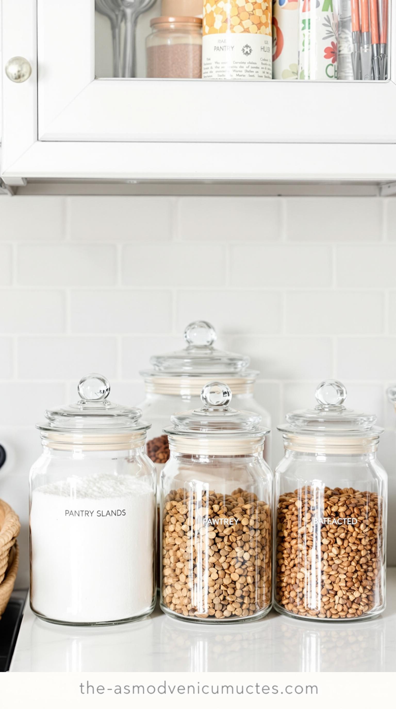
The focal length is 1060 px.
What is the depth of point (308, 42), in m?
1.17
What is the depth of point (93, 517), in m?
1.16
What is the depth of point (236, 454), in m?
1.19
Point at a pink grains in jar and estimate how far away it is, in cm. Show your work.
Pixel: (174, 48)
Edge pixels: (168, 78), (181, 17)
Apparent size = √((181 − 168)² + (78 − 17)²) = 62 px
Physical size ≈ 6.8 cm
Depth = focal length × physical size ÷ apparent size = 1060 × 6.8 ÷ 62 = 116.3 cm
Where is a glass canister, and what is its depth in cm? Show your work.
Pixel: (91, 513)
Edge pixels: (91, 623), (93, 374)
Apparent size = √((93 − 91)² + (623 − 374)²) = 249 px
Physical size ≈ 27.9 cm
Depth = focal length × physical size ÷ apparent size = 1060 × 27.9 ÷ 249 = 118.8 cm
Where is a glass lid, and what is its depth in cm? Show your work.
Pixel: (200, 356)
Edge pixels: (150, 358), (248, 358)
Apparent size = 248 − 150 = 98 px
Physical size ≈ 12.6 cm
Depth = focal length × physical size ÷ apparent size = 1060 × 12.6 ÷ 98 = 136.3 cm
